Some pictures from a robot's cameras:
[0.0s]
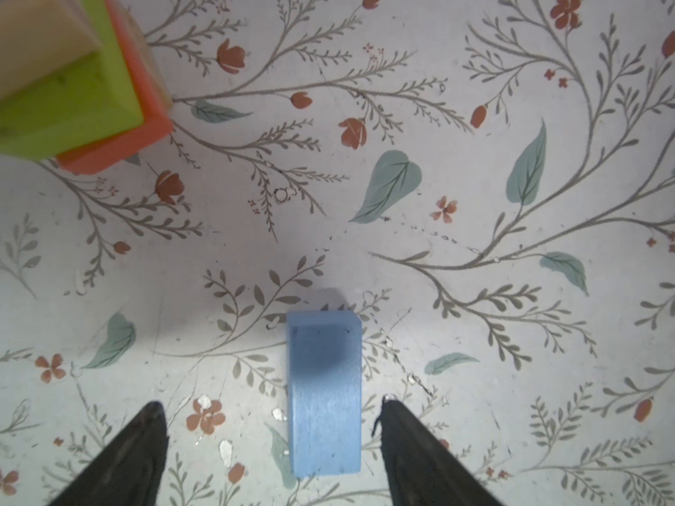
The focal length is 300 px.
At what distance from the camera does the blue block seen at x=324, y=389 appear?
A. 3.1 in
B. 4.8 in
B
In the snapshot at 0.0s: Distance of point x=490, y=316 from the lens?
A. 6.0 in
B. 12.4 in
A
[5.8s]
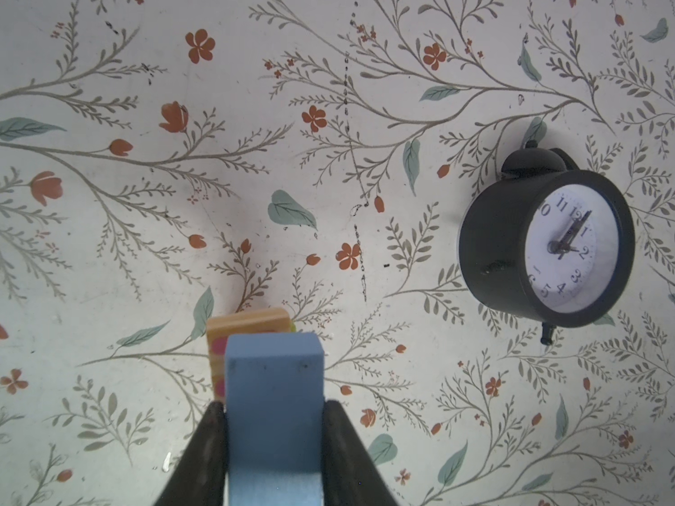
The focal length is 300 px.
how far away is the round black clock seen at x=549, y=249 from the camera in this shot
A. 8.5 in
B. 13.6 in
A
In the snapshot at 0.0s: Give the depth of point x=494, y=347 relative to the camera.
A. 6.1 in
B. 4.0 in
A
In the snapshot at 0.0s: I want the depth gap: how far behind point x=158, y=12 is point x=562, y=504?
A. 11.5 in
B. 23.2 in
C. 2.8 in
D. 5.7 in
C
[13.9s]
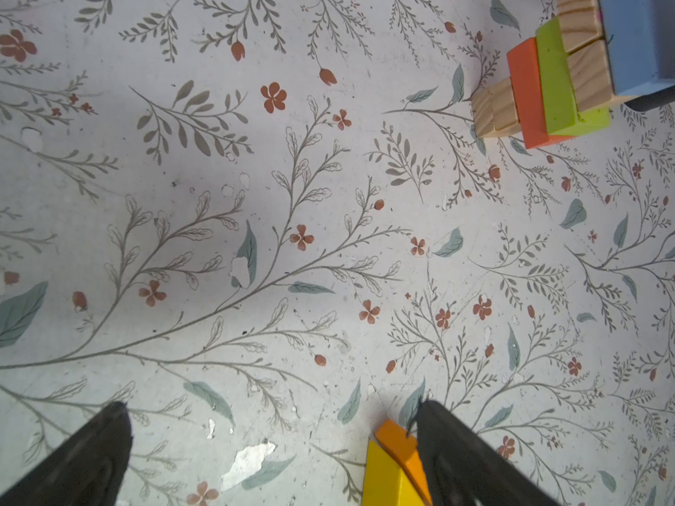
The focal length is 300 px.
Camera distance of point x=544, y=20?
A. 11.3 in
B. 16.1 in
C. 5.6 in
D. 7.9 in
A
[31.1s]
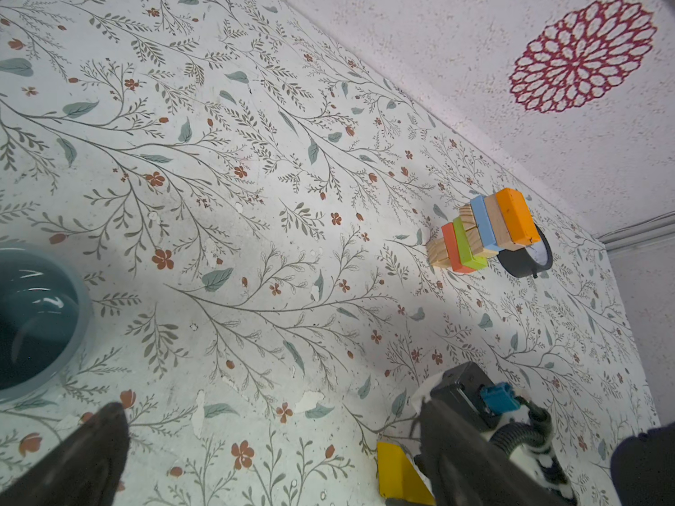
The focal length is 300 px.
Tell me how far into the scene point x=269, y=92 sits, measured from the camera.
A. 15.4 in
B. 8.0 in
A
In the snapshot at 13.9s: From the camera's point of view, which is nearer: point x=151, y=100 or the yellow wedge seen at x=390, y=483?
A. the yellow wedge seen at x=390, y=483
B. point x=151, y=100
B
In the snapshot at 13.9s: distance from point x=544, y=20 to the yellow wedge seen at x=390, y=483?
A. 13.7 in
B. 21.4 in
A
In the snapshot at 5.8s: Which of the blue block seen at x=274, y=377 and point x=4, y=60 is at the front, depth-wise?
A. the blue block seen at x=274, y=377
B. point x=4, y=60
A
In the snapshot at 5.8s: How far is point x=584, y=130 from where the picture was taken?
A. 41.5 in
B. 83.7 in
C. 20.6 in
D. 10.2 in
D
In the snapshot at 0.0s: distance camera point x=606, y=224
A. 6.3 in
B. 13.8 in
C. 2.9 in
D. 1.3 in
A
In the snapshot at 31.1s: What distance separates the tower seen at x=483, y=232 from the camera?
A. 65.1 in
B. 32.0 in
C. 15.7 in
C
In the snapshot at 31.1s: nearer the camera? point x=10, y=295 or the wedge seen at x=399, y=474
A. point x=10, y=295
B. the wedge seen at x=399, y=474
A
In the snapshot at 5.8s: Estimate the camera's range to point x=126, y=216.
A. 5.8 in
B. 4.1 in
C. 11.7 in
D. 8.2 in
A
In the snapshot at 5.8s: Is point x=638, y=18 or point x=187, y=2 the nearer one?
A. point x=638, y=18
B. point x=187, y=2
B
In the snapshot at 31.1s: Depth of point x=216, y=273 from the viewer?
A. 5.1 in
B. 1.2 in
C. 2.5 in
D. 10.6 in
D
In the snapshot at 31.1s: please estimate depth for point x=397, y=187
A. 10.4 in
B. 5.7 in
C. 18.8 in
C
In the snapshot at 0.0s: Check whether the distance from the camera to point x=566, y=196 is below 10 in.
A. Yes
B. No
A
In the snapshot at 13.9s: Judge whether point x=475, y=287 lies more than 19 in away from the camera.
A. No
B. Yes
A
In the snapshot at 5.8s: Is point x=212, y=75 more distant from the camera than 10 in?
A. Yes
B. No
B
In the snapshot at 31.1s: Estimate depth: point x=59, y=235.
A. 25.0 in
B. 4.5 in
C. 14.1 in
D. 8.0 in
D
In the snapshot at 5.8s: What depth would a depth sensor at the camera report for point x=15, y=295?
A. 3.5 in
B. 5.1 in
B
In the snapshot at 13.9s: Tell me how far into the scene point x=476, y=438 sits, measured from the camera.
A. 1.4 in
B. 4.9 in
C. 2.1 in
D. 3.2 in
D
